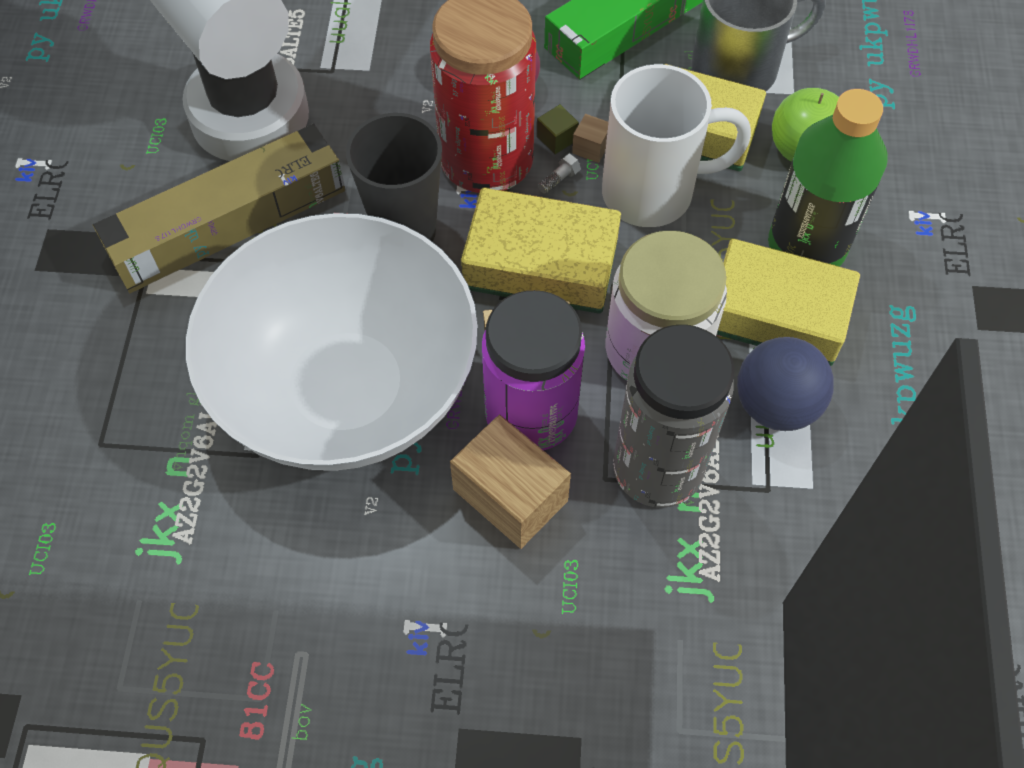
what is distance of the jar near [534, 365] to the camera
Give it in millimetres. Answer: 732mm.
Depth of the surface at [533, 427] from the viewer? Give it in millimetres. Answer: 793mm.
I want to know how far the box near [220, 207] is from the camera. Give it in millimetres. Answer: 886mm.
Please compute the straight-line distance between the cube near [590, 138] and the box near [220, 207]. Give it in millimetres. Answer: 292mm.
